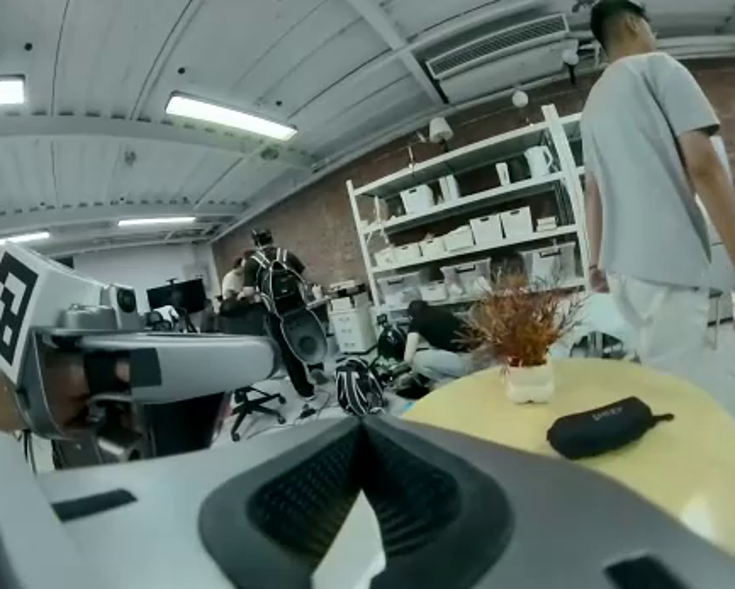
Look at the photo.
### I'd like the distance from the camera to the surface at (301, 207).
3.87 m

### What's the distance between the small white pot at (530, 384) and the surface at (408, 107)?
3.34 m

